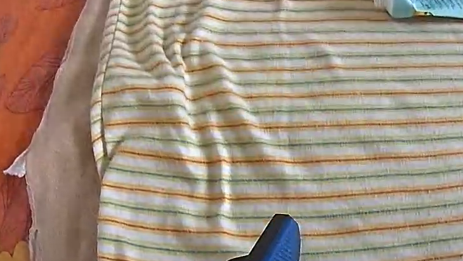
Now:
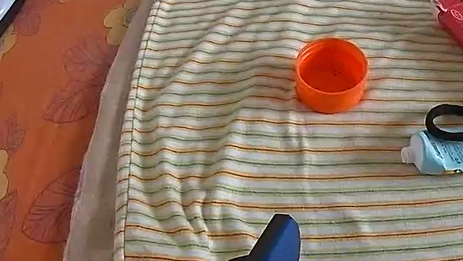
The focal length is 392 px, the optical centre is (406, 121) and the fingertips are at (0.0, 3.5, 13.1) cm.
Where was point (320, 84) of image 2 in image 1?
out of view
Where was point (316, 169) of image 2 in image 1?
[292, 13]
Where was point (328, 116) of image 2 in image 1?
out of view
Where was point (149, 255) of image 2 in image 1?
[126, 87]
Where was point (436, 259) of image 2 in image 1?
[407, 90]
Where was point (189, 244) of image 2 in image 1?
[165, 74]
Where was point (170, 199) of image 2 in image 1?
[152, 41]
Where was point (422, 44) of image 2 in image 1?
out of view
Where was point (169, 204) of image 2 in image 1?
[150, 46]
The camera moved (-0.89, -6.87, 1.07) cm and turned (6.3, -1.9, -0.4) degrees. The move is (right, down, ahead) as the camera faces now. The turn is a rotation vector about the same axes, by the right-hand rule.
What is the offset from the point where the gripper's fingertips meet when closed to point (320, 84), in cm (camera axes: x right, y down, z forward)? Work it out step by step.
In image 1: out of view, so can't triangulate
Depth: about 25.4 cm
Right of the camera: about -5.7 cm
Down from the camera: about -2.5 cm
Offset = (right, down, depth) - fingertips = (-5.7, -2.5, 25.4) - (0.0, 3.5, 13.1) = (-5.7, -6.0, 12.3) cm
Between the fingers? no
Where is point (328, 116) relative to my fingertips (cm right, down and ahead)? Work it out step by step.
In image 1: out of view, so can't triangulate
Depth: about 24.3 cm
Right of the camera = (x - centre x) * depth / focal length = (328 - 406) * 24.3 / 392 = -4.8 cm
Down from the camera = (y - centre y) * depth / focal length = (116 - 121) * 24.3 / 392 = -0.3 cm
Offset = (right, down, depth) - fingertips = (-4.8, -0.3, 24.3) - (0.0, 3.5, 13.1) = (-4.8, -3.8, 11.2) cm
Between the fingers? no
